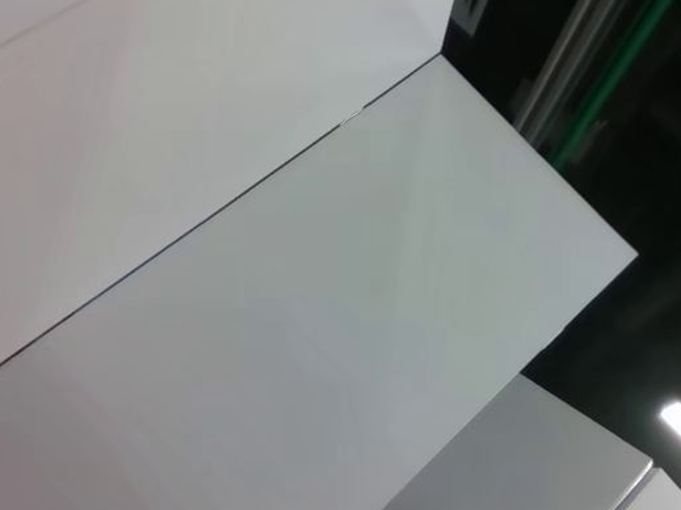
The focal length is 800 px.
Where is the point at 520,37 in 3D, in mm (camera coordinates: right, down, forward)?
(645, -781, 2894)

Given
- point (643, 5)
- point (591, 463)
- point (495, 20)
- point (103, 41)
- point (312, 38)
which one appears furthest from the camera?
point (495, 20)

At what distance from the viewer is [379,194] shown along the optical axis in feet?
3.314

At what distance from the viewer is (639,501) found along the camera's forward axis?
1.413 m

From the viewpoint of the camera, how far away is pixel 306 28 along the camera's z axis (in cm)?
82.2

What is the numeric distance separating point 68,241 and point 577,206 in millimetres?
643

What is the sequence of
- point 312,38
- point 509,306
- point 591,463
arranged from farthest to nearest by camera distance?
point 591,463 → point 509,306 → point 312,38

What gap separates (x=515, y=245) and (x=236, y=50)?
450mm

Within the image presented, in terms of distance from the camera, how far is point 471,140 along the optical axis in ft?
3.499

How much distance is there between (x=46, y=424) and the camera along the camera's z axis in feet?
2.748

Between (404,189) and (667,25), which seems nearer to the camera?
(404,189)

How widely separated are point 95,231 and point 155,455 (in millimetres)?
244

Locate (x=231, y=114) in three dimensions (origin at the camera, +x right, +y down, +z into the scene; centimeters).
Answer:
(-11.2, -14.4, 83.1)

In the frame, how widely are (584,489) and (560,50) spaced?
1601mm

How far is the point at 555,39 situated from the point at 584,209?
1894 mm

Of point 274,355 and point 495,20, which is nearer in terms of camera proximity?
point 274,355

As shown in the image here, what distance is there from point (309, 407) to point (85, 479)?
24.2 cm

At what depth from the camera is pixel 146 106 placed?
2.371ft

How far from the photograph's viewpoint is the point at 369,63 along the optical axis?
3.217 feet

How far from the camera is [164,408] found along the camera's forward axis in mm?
864

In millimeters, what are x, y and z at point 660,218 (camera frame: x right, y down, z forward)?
(1245, -143, 3106)

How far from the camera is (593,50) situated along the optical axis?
254.2 cm

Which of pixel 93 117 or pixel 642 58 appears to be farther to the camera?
pixel 642 58
